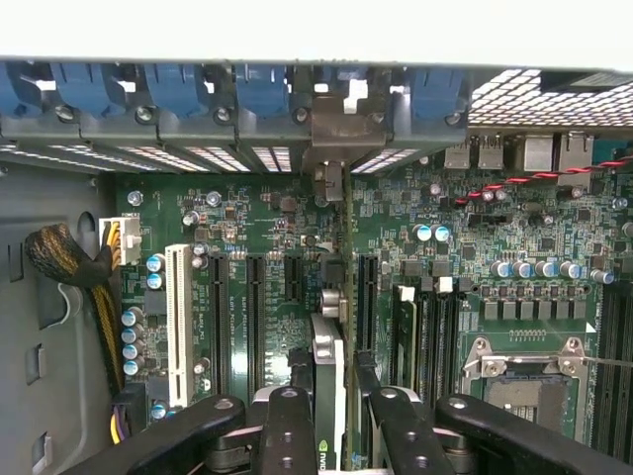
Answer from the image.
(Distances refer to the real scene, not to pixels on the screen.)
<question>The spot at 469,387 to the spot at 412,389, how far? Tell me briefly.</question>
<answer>Around 36 millimeters, point to point.</answer>
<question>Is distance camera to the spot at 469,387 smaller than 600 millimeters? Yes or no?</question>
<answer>Yes</answer>
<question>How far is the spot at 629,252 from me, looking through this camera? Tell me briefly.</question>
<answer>It's 225 millimeters away.</answer>
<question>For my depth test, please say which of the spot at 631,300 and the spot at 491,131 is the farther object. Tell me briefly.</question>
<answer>The spot at 631,300 lies farther out.</answer>
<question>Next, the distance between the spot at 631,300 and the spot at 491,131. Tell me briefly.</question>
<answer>About 138 millimeters.</answer>
